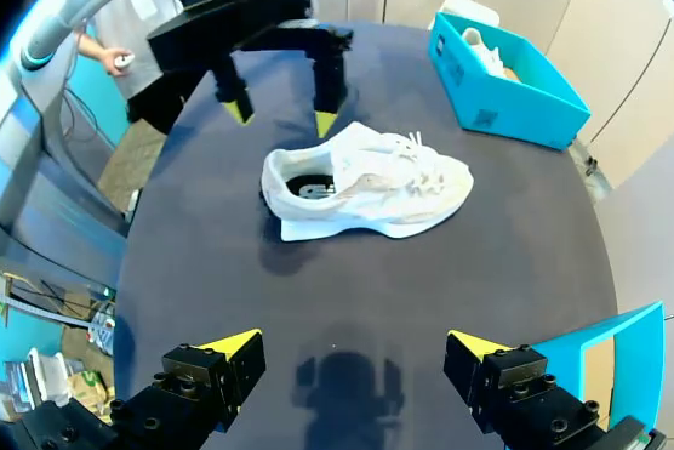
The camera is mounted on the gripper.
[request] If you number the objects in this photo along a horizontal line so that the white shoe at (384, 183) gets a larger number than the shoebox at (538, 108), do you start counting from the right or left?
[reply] right
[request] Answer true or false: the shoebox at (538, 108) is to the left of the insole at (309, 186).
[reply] false
